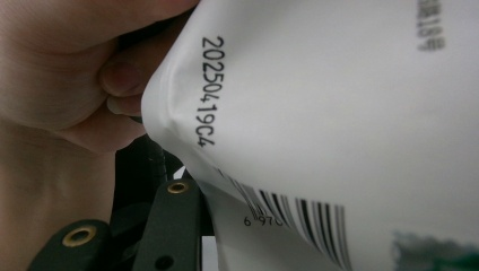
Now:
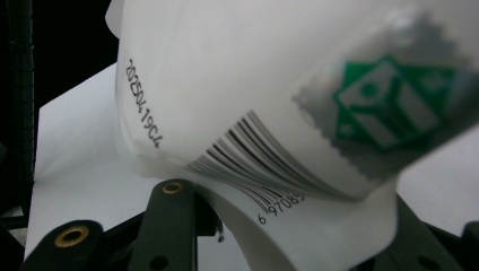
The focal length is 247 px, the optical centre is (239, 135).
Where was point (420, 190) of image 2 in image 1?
out of view
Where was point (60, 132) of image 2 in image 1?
hidden
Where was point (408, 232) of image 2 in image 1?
on the gripper
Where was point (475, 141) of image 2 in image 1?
out of view
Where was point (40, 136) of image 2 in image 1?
hidden
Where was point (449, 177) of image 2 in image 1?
out of view
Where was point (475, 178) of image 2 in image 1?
out of view
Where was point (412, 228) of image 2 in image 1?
on the gripper
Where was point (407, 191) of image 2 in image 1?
out of view
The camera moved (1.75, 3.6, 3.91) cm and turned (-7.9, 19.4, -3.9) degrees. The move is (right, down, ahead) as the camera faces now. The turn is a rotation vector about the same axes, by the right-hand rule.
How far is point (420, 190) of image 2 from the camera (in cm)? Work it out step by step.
In image 1: out of view, so can't triangulate
Estimated depth ≈ 10.8 cm
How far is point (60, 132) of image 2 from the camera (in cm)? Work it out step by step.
In image 1: hidden, so can't triangulate
Estimated depth ≈ 26.1 cm
